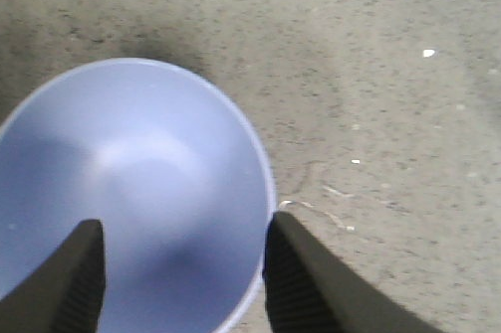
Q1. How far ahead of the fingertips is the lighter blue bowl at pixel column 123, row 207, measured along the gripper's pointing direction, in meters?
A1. 0.164 meters

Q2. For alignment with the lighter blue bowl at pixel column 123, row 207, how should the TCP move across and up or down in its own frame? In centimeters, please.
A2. left by 3.8 centimeters / down by 8.5 centimeters

